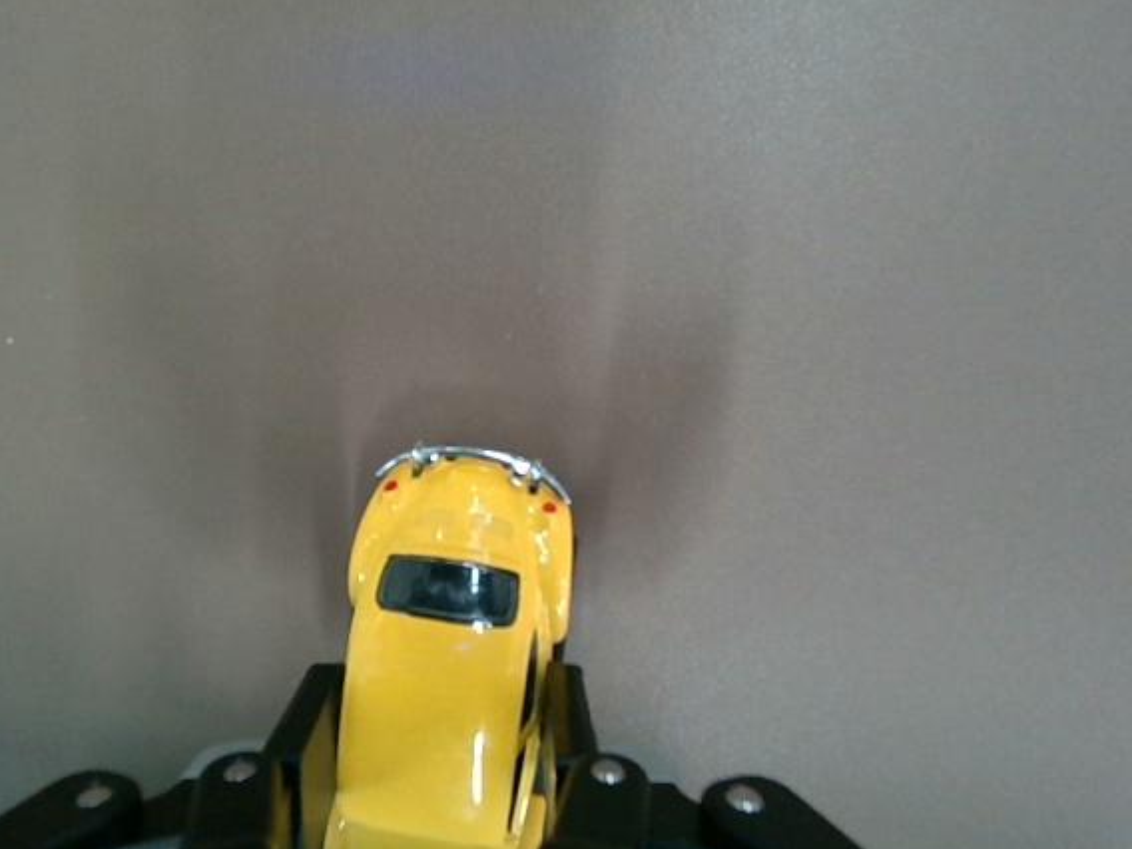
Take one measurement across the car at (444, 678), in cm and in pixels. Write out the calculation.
Real size ~ 3.7 cm
Edge pixels: (347, 670), (540, 687)
Apparent size = sqrt((540 - 347)**2 + (687 - 670)**2) = 194 px
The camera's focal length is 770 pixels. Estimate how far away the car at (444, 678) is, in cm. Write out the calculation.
Depth = focal length * real size / apparent size = 770 * 3.7 / 194 = 14.7 cm
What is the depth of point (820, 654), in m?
0.17
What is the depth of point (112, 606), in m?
0.18
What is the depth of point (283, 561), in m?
0.17
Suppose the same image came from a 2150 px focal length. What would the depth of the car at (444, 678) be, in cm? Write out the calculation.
Depth = focal length * real size / apparent size = 2150 * 3.7 / 194 = 41.0 cm
